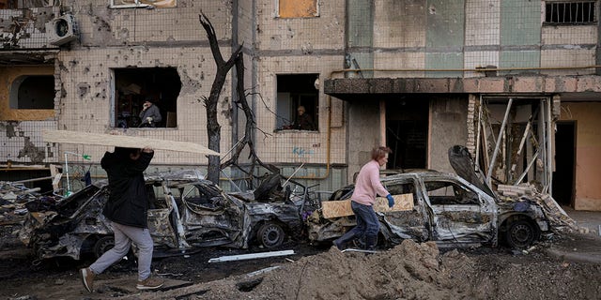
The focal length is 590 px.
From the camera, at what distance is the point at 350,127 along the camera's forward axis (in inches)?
632

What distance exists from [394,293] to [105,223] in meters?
4.59

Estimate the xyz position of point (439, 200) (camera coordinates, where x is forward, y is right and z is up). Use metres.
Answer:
(10.58, 2.49, -0.90)

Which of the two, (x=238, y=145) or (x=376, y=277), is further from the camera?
(x=238, y=145)

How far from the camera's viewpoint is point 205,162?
15492 millimetres

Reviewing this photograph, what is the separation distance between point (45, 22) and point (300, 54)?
22.8 ft

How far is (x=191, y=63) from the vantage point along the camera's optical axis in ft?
50.2

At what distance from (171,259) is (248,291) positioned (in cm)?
281

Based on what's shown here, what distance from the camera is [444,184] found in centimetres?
1040

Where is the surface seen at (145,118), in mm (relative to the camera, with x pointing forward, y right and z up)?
(15773, -4140, 838)

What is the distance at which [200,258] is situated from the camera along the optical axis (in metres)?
9.65

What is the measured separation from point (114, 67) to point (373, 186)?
9.48m

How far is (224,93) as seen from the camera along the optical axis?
49.7 ft

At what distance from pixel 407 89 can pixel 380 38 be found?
2.49 meters

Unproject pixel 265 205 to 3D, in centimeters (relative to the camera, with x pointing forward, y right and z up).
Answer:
(1072, -64, -101)

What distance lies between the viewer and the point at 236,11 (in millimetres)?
15148

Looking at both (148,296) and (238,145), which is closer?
(148,296)

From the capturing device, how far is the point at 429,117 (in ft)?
51.0

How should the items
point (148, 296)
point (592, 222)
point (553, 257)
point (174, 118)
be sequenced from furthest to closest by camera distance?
point (174, 118)
point (592, 222)
point (553, 257)
point (148, 296)

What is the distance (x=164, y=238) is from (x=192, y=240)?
58cm

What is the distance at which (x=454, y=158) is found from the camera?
11961mm

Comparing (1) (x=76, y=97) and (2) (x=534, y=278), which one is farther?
(1) (x=76, y=97)

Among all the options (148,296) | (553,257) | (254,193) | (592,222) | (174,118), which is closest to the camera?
(148,296)
